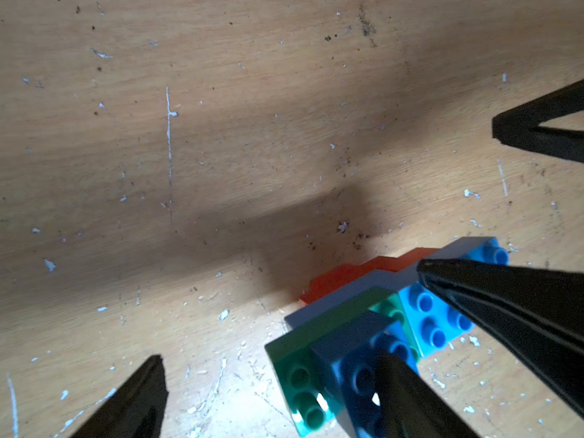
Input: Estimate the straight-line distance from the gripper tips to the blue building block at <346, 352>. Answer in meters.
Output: 0.029
